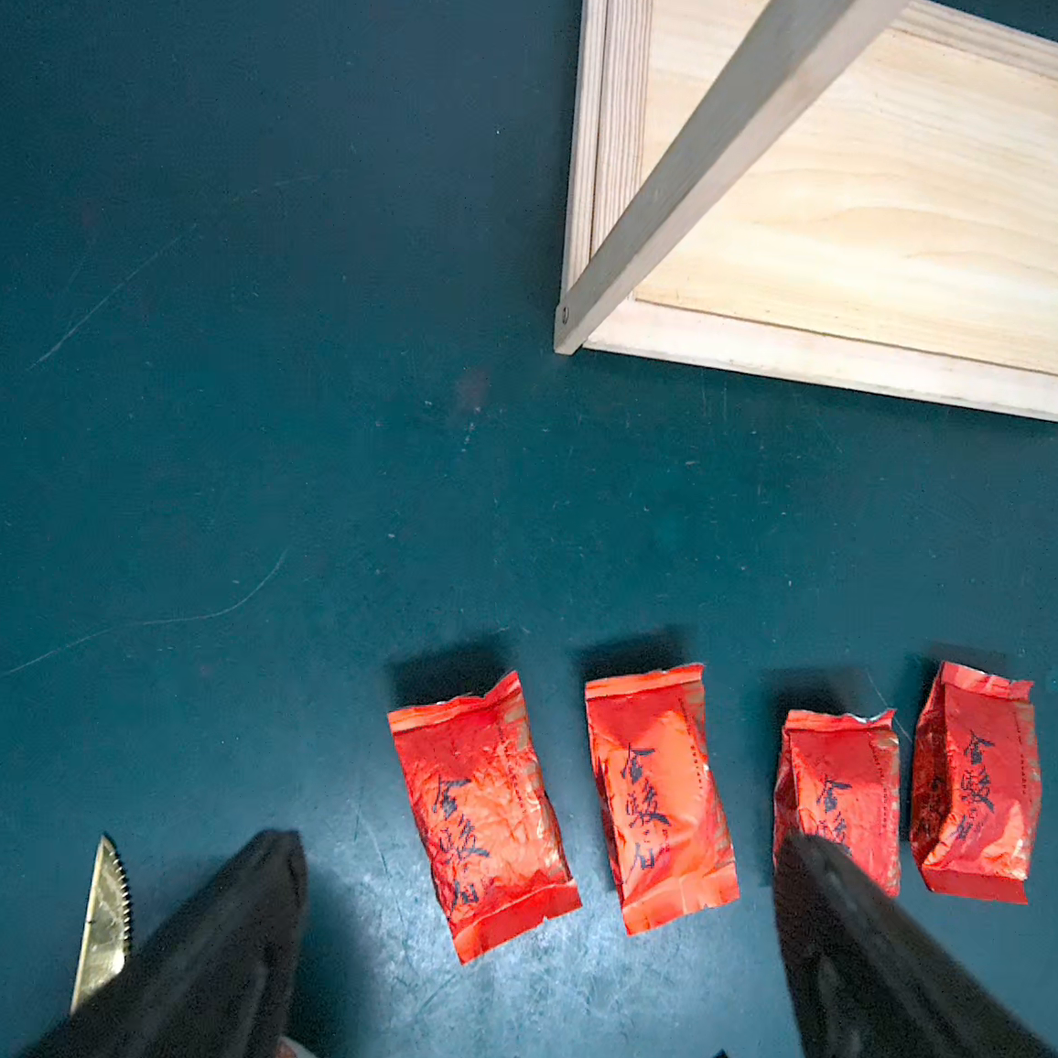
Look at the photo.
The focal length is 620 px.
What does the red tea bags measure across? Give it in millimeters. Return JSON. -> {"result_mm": 50}
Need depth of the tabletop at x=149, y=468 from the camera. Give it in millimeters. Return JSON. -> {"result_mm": 241}
